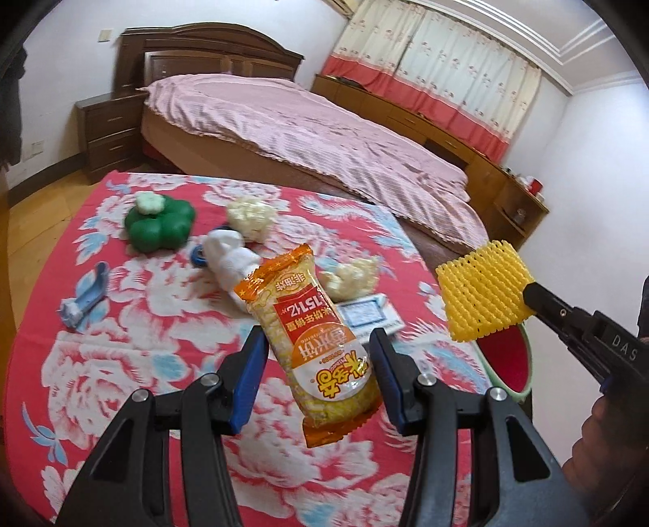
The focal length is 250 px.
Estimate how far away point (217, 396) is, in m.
0.071
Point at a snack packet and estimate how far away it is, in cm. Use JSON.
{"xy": [327, 368], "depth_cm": 9.9}
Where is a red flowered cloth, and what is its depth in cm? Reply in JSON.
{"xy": [165, 326], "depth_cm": 18.8}
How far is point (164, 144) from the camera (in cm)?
102.4
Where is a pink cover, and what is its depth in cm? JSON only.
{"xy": [276, 119], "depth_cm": 99.4}
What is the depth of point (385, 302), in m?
0.279
